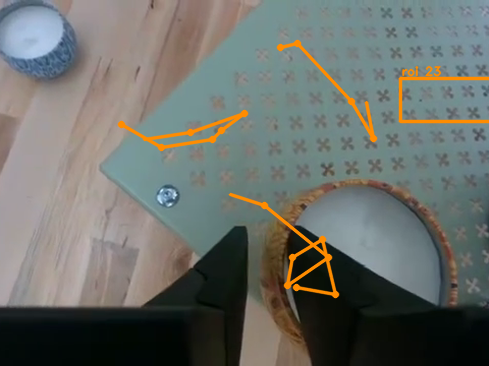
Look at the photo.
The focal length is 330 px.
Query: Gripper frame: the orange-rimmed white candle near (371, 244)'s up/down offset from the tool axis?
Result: Down by 0.7 cm
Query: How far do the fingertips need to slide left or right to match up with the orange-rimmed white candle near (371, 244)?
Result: Right by 3.9 cm
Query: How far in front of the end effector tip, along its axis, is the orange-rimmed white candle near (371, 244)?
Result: 1.1 cm
